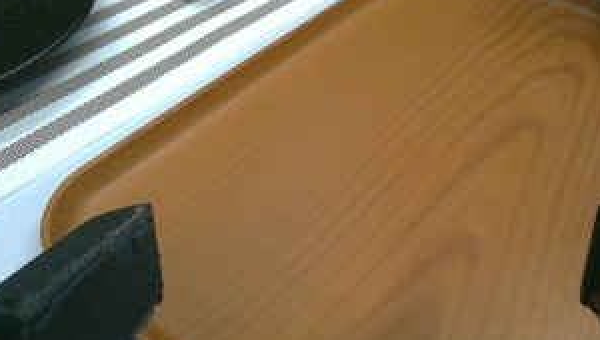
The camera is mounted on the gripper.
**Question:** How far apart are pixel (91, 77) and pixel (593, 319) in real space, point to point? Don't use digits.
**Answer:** Twenty-six centimetres.

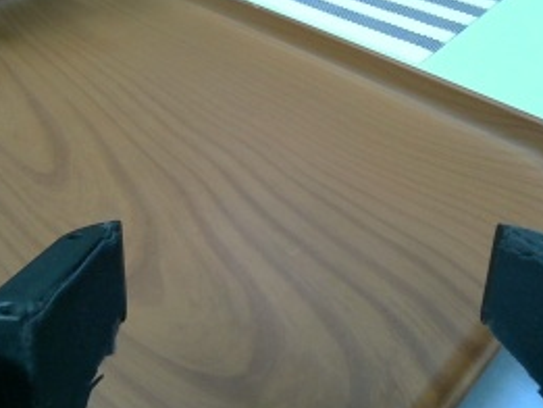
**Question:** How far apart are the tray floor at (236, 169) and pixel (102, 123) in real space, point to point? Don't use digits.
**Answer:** Eight centimetres.

